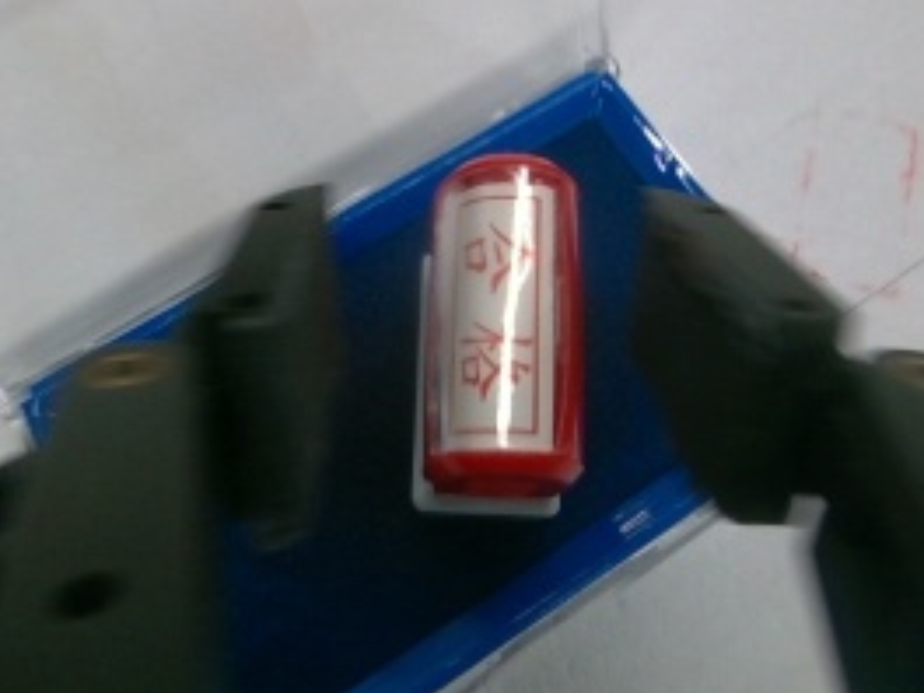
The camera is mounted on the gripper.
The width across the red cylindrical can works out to 0.9 in.
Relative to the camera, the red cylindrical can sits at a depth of 4.3 in.
